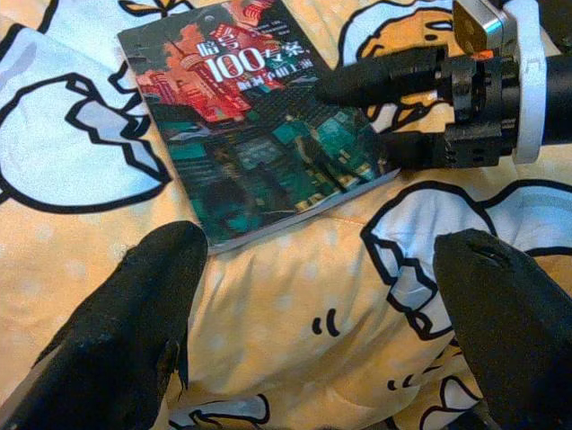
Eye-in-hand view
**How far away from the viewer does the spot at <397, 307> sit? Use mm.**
I'd say 259 millimeters.

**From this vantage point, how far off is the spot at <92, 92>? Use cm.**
Somewhere near 26.9 centimeters.

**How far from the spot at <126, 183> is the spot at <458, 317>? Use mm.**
Estimated: 211 millimeters.

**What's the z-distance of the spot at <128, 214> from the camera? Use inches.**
It's 8.9 inches away.

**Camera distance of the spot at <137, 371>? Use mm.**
It's roughly 64 millimeters from the lens.

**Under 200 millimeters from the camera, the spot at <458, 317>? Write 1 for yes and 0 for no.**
1

